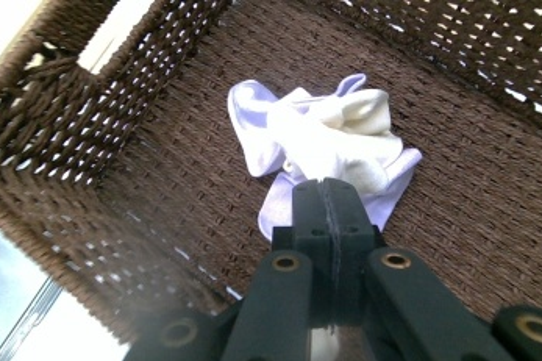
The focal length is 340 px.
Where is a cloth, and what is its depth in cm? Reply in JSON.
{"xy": [328, 133], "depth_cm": 21.1}
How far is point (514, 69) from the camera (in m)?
0.236
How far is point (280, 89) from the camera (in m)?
0.288
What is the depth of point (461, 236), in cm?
24.5
